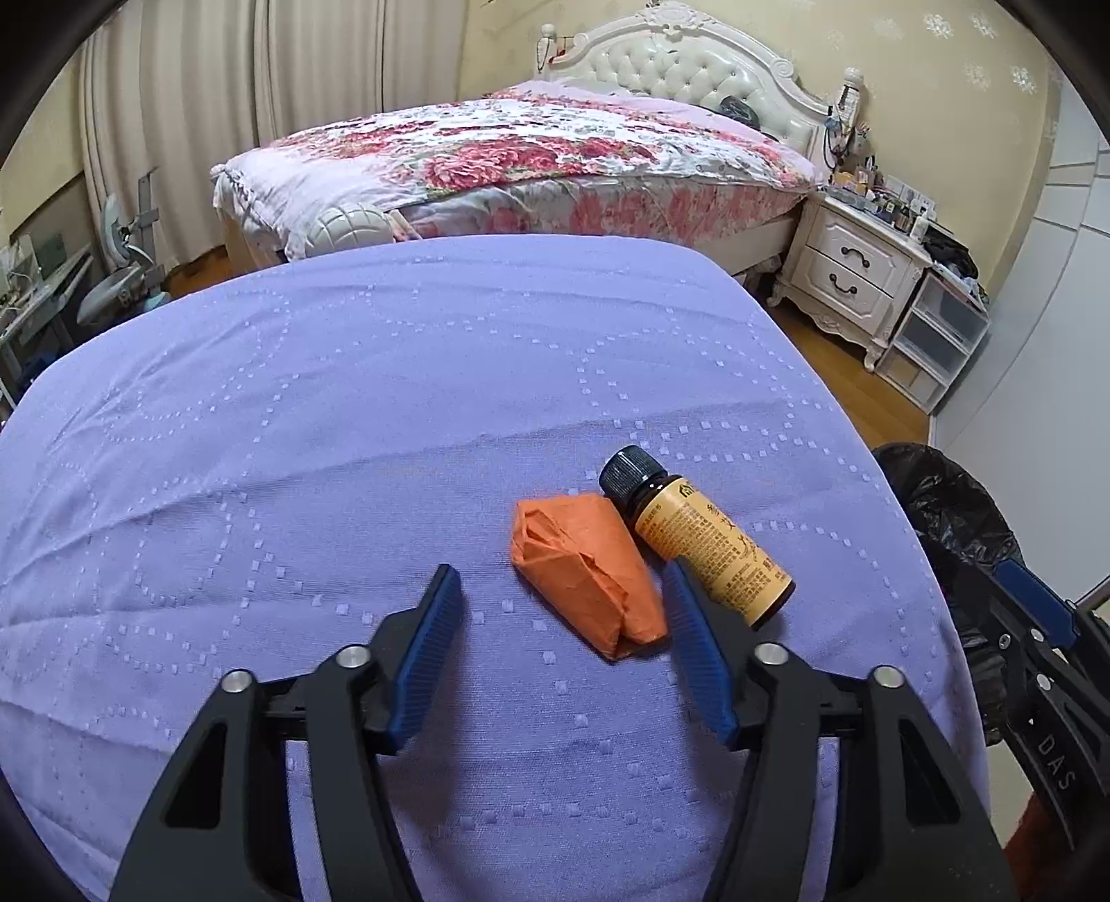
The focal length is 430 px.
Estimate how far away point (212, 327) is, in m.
0.203
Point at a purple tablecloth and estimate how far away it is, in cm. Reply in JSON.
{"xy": [347, 430], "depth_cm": 15.7}
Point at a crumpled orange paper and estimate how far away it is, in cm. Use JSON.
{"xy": [587, 573], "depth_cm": 11.2}
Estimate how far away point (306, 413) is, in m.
0.162
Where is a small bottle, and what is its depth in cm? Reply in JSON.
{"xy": [701, 537], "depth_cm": 11.7}
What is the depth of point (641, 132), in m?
0.833
